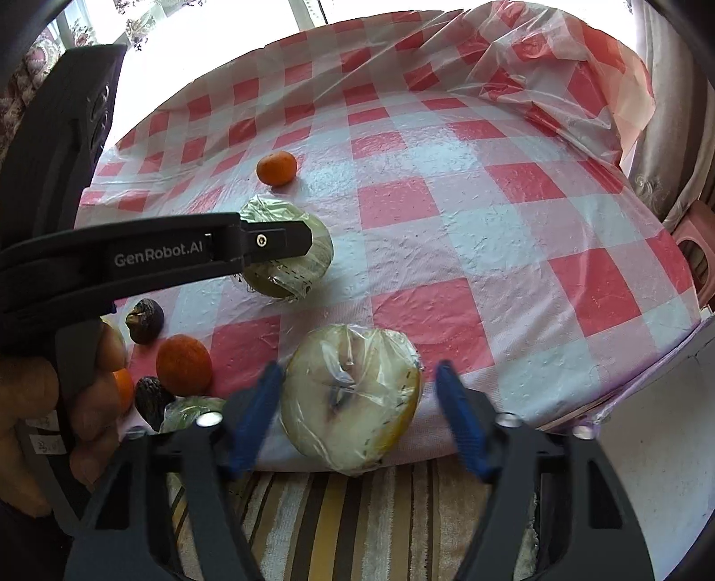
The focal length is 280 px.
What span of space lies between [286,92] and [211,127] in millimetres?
170

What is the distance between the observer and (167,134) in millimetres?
413

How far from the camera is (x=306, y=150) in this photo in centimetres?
30.3

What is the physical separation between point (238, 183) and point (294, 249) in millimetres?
236

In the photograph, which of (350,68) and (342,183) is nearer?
(342,183)

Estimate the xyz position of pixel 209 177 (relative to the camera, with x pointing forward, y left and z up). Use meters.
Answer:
(0.358, 0.235, 0.189)

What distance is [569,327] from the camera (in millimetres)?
116

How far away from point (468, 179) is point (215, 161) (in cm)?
42.6

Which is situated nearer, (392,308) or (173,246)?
(173,246)

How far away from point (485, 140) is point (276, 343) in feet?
0.893

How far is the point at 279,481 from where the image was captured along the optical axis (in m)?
0.116

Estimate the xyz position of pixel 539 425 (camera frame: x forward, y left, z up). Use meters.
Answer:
(0.100, -0.085, -0.060)

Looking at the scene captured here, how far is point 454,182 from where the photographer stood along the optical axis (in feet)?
0.657

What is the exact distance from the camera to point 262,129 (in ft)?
1.362

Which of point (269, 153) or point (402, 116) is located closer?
point (402, 116)

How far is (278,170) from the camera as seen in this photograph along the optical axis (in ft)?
0.790

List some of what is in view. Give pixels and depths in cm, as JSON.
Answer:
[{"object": "loose orange", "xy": [277, 168], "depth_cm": 24.0}, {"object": "pale yellow wrapped fruit", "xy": [353, 397], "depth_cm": 9.4}]

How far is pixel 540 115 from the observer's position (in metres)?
0.217
